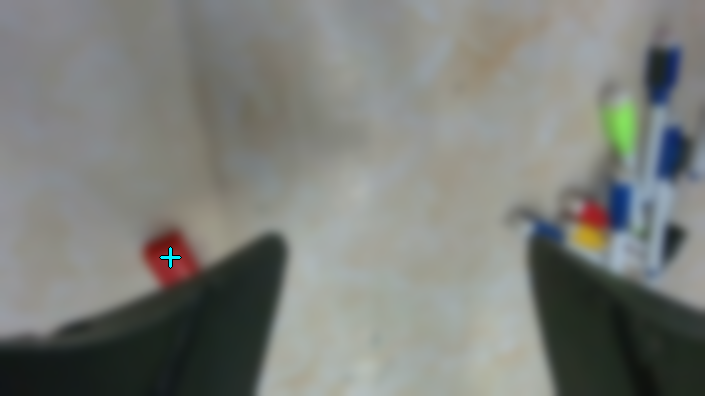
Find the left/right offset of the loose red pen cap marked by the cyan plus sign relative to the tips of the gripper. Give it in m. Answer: 0.083 m to the left
